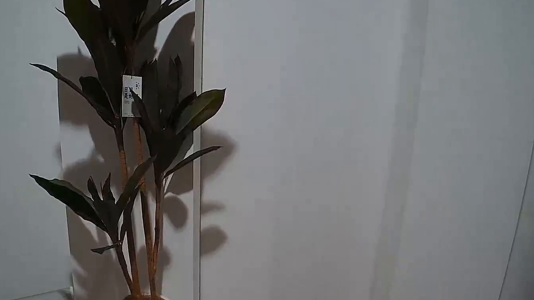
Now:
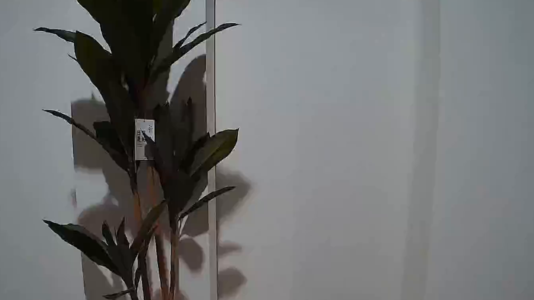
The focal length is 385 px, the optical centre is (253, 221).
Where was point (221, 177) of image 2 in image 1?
[207, 136]
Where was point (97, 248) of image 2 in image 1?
[83, 203]
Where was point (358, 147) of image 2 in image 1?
[342, 113]
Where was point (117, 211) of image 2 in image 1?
[103, 167]
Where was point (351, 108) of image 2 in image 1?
[337, 74]
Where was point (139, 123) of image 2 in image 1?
[127, 79]
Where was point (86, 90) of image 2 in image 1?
[73, 45]
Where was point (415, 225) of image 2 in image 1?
[392, 191]
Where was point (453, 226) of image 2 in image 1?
[428, 194]
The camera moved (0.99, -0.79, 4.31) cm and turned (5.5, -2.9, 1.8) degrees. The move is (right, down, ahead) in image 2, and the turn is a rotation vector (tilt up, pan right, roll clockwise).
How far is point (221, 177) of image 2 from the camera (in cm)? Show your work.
Match in image 1: (207, 136)
Lens distortion: small
With the camera's turn undone = (207, 136) rotated by (-5.5, 2.9, -1.8) degrees = (225, 176)
Disparity in x = 225 - 221 = 4 px, too small to triangulate
Estimated depth ≈ 155.4 cm
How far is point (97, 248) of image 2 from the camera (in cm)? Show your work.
Match in image 1: (83, 203)
Lens distortion: small
With the camera's turn undone = (83, 203) rotated by (-5.5, 2.9, -1.8) degrees = (106, 245)
Disparity in x = 106 - 97 = 9 px, too small to triangulate
Estimated depth ≈ 119.1 cm
